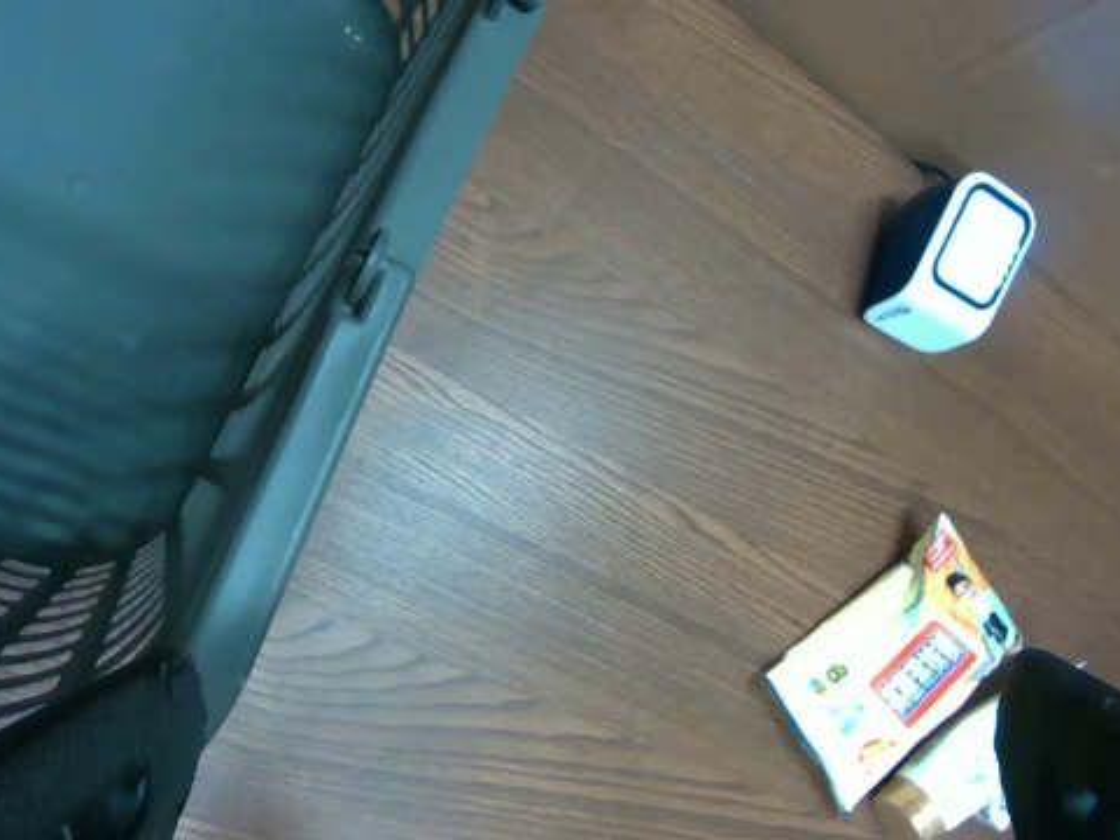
Is the width of the snack packet located at (876, 677) above 20cm? Answer: nope
The snack packet located at (876, 677), length end to end in centimeters? Answer: 18.8cm
Hey, how wide's the white barcode scanner in centimeters? Answer: 10.9cm
